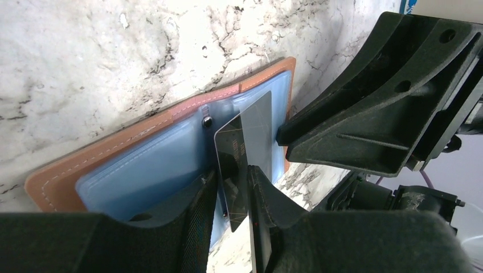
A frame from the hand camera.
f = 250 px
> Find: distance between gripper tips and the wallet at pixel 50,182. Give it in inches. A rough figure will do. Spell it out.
Three inches.
